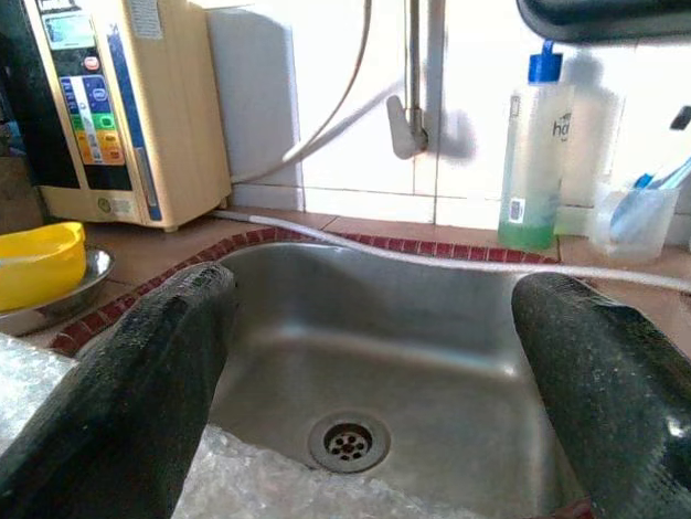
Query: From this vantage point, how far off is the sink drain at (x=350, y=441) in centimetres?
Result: 49.2 centimetres.
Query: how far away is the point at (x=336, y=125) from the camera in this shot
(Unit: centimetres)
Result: 59.0 centimetres.
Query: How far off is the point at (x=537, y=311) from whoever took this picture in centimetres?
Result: 9.2 centimetres.
